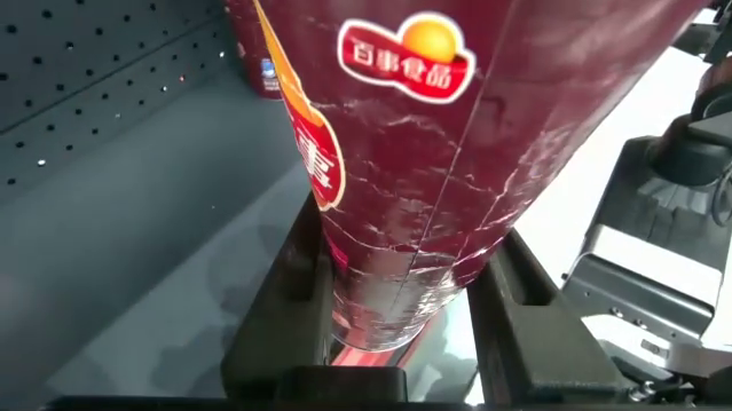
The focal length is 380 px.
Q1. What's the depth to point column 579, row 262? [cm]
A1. Approximately 47.5 cm

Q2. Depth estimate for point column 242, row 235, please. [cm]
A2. Approximately 32.2 cm

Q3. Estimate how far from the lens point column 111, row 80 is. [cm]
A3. Approximately 33.1 cm

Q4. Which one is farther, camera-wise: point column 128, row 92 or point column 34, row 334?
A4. Point column 128, row 92

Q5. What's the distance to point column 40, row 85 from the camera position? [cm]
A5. Approximately 29.3 cm

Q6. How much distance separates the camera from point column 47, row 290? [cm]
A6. Approximately 28.3 cm

